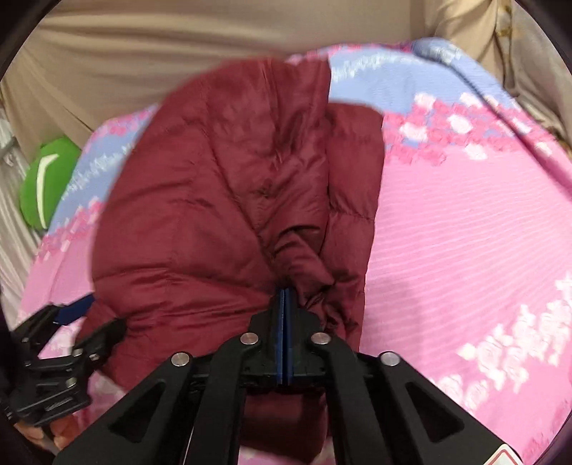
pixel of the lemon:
no lemon visible
range the sheet at pixel (464, 250) to pixel (447, 296):
45 millimeters
farther from camera (pixel (350, 357) vs pixel (195, 173)):
pixel (195, 173)
